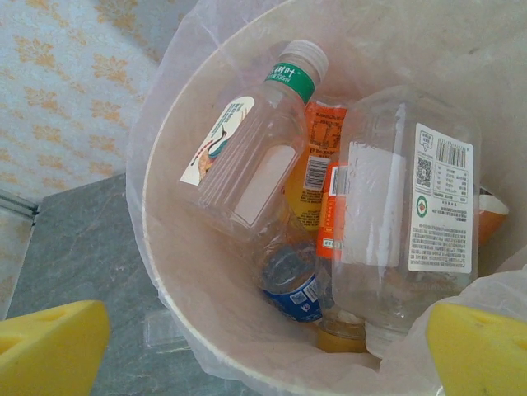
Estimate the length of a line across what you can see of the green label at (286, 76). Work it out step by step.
Physical size ≈ 3.7 cm
Opposite edges: (272, 67), (312, 92)
Size in pixels = sqrt((312 - 272)^2 + (92 - 67)^2) = 47 px
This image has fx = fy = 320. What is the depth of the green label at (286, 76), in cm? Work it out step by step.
Distance = focal length * physical size / size in pixels = 320 * 3.7 / 47 = 25.2 cm
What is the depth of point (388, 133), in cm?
19.5
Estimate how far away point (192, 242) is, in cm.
22.6
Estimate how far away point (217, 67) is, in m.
0.247
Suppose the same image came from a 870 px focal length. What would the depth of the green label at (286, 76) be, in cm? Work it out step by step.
Distance = focal length * physical size / size in pixels = 870 * 3.7 / 47 = 68.5 cm
